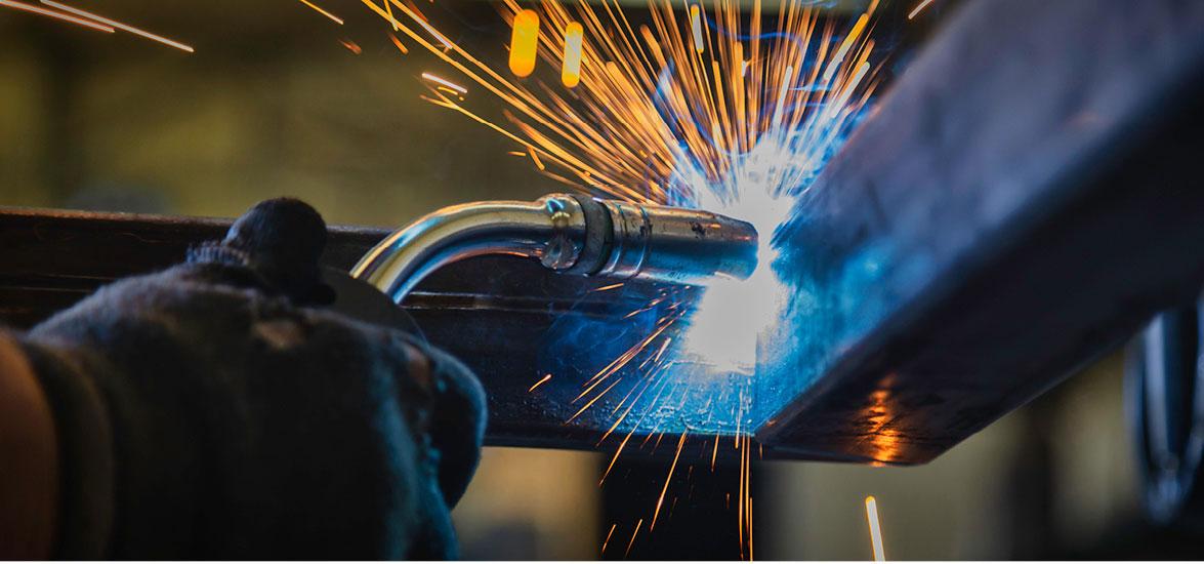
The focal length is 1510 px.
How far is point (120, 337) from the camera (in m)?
0.487
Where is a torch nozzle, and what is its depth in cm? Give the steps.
Position in the image: (569, 241)
Opposite edges: (351, 270), (756, 241)
Apparent size = √((756 − 351)² + (270 − 241)²) = 406 px
Actual size ≈ 17.0 cm
Depth = focal length × actual size ÷ apparent size = 1510 × 17.0 ÷ 406 = 63.2 cm
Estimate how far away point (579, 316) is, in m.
0.693
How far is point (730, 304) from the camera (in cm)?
66.6
